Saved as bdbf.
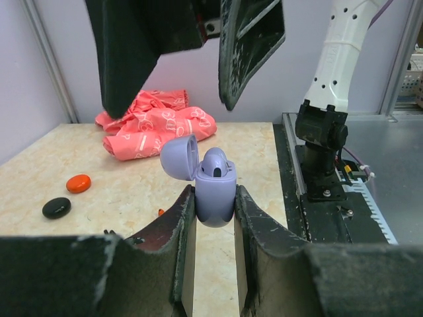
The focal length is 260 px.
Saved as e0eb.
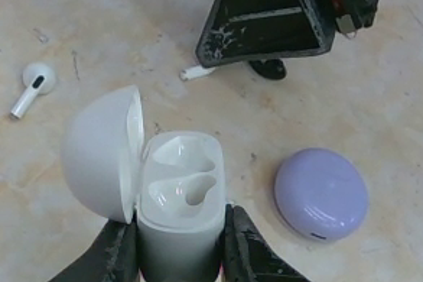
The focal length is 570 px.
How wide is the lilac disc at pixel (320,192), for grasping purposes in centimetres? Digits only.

4.9

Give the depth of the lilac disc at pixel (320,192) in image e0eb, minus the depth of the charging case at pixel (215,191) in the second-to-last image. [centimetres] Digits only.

16.3

